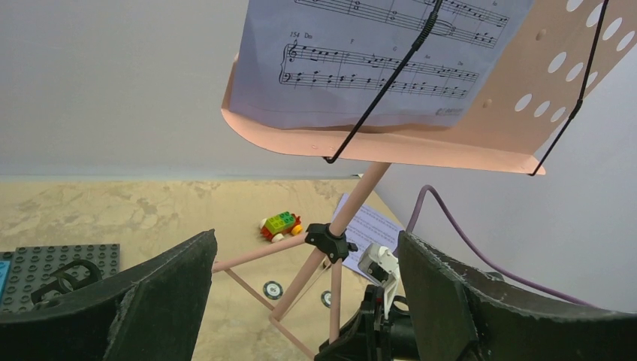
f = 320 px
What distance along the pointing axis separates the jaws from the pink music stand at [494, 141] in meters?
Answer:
The forward offset of the pink music stand from the gripper's fingertips along the tool axis is 0.186 meters.
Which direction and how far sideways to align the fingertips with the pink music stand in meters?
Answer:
The left/right gap between the gripper fingers and the pink music stand measures 0.196 meters right.
